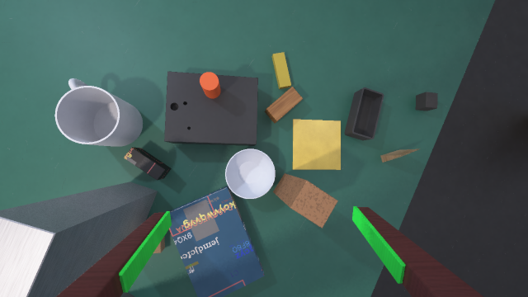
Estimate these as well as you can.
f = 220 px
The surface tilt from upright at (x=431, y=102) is 88 deg.
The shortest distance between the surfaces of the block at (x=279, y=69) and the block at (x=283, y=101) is 0.6 cm.
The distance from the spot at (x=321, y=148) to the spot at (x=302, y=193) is 18.0 cm.
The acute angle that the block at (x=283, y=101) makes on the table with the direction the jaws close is 40 deg.
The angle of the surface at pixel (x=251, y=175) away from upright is 90 deg.
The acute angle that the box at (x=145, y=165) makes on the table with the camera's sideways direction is 35 deg.
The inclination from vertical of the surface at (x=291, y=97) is 90 deg.
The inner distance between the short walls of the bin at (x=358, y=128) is 9.3 cm.
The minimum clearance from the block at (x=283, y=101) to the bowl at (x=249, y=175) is 6.8 cm.
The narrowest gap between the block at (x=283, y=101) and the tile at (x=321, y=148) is 1.8 cm.
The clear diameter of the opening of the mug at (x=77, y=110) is 8.4 cm.
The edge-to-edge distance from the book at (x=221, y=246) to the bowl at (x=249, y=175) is 0.5 cm.
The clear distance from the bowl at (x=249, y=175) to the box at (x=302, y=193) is 1.7 cm.
